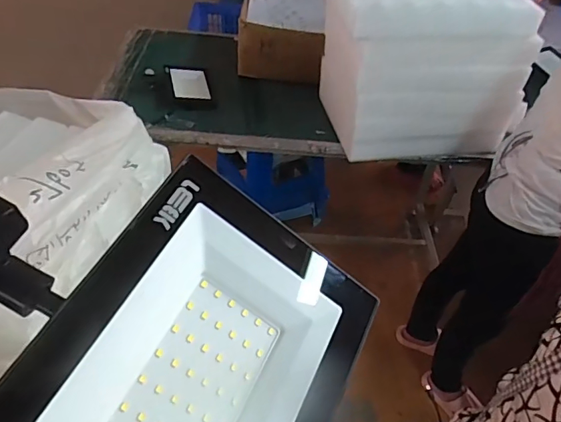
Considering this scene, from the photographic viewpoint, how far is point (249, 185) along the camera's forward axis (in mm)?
1896

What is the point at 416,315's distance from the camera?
1631 millimetres

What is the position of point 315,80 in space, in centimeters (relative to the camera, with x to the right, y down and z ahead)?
(10.7, -38.7, 145.9)

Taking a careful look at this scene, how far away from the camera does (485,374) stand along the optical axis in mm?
1375

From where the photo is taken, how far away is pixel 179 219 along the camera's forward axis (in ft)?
0.744

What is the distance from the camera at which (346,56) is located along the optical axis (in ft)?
3.675

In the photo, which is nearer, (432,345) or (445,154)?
(445,154)

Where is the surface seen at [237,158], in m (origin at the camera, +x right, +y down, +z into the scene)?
(-0.172, -0.209, 1.957)

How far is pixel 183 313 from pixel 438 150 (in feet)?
3.923

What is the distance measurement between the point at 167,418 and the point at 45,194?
540 millimetres

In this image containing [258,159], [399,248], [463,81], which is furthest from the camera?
[399,248]

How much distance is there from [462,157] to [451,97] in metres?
0.174

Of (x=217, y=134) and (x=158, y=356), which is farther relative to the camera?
(x=217, y=134)

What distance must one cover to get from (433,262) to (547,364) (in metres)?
1.326

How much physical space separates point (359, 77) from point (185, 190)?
35.76 inches

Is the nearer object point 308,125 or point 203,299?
point 203,299

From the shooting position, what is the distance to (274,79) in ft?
4.973

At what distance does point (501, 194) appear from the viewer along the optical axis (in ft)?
3.385

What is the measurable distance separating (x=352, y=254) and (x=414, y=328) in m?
0.421

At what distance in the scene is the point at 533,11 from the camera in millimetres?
1030

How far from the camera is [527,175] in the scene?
0.985 m

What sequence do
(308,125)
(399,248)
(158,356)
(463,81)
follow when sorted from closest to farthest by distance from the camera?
(158,356) → (463,81) → (308,125) → (399,248)

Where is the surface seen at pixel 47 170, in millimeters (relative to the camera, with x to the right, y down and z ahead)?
(-315, -53, 671)
